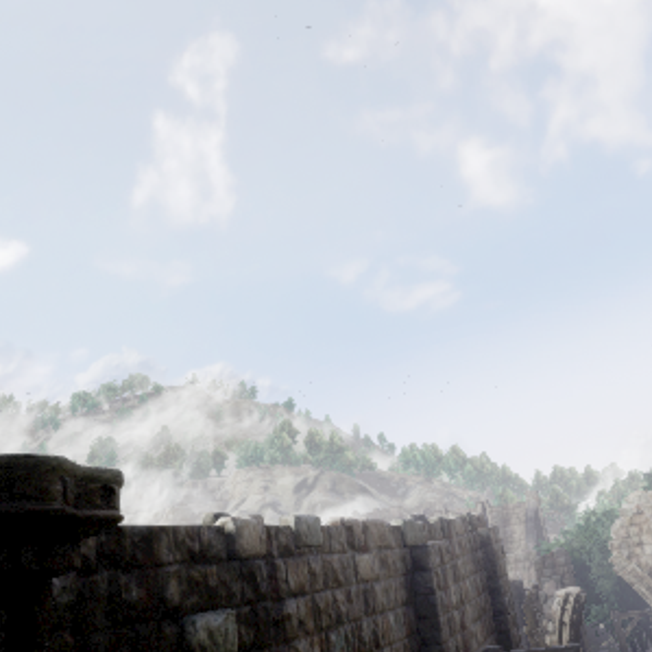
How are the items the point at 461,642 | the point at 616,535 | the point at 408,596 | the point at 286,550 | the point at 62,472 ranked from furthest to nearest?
the point at 616,535 → the point at 461,642 → the point at 408,596 → the point at 286,550 → the point at 62,472

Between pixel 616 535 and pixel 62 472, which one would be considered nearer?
pixel 62 472

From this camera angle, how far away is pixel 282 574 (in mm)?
8671

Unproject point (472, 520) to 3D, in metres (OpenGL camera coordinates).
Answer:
(3.51, -4.37, -17.39)

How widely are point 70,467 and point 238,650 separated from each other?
489 cm

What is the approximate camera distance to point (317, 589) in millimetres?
9360

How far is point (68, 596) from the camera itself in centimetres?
535

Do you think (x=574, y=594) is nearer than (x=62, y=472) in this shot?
No

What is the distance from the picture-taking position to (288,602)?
8.66 m

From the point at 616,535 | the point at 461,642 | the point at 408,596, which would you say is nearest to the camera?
the point at 408,596

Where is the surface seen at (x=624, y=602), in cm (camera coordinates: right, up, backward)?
(1607, -1425, -3973)

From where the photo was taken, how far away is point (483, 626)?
1631 cm

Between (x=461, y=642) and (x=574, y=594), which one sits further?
(x=574, y=594)

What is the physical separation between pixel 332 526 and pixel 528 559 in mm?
55758

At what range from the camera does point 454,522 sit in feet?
52.7

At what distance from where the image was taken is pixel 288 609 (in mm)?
8631

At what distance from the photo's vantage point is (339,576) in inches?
394

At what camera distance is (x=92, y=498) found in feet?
11.9

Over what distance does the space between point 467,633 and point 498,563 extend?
2.99 metres

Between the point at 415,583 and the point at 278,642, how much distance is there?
16.4ft

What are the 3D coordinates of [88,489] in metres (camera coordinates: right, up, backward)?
(-1.12, -0.74, -3.61)

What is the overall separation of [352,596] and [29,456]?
7.89 m

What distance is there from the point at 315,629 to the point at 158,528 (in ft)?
10.3
